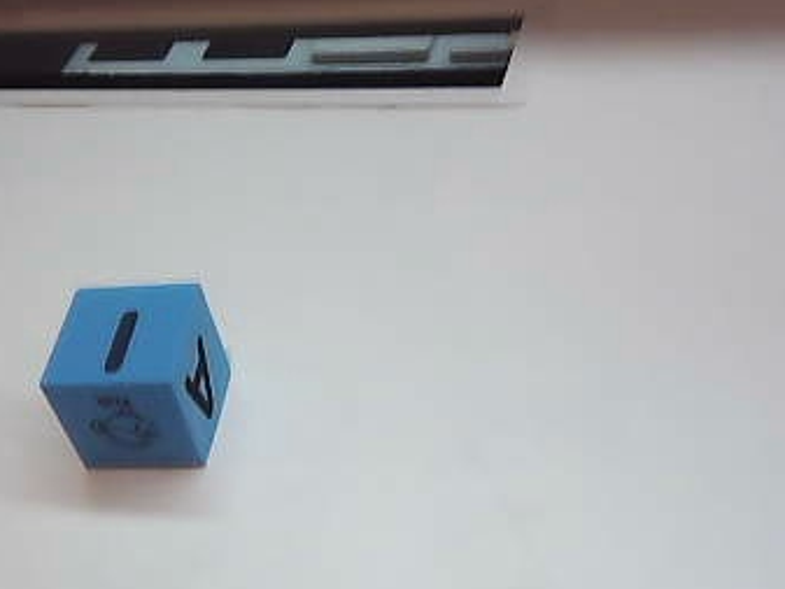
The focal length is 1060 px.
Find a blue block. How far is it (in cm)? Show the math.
Position in the image: (136, 380)
Edges: (136, 287), (136, 466)
Apparent size = 466 − 287 = 179 px
Real size ≈ 6.8 cm
Depth = focal length × real size / apparent size = 1060 × 6.8 / 179 = 40.3 cm
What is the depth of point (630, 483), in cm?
35.8
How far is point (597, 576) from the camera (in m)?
0.339
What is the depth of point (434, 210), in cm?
47.0
